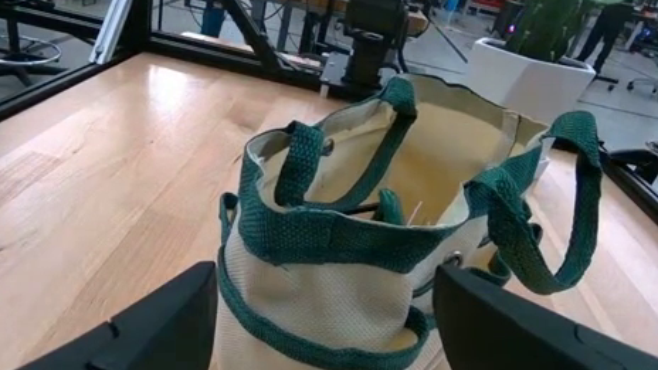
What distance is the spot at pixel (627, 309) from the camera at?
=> about 39.1cm
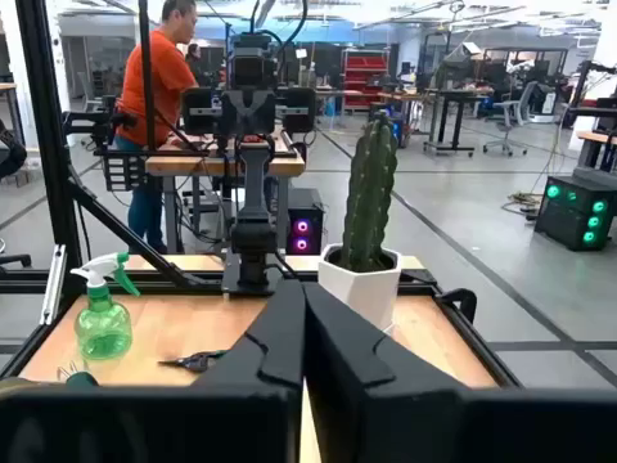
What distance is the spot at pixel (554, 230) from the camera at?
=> about 352.4cm
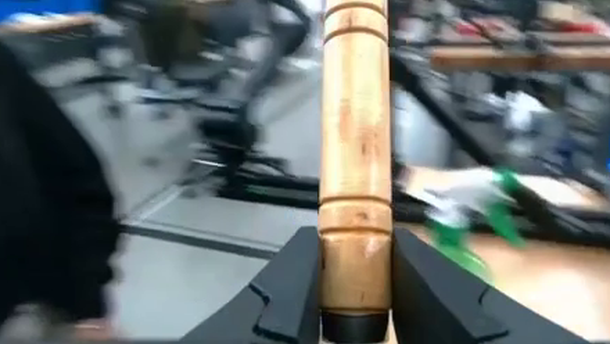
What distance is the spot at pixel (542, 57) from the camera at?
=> about 155.7cm
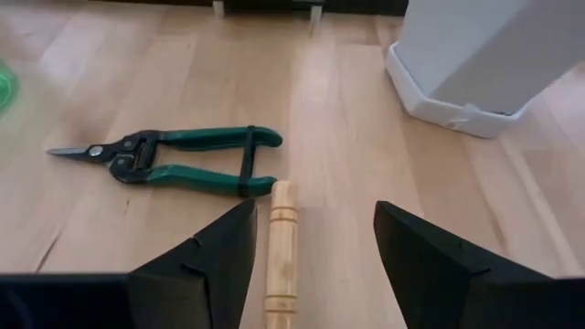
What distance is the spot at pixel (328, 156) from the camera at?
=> about 22.7cm
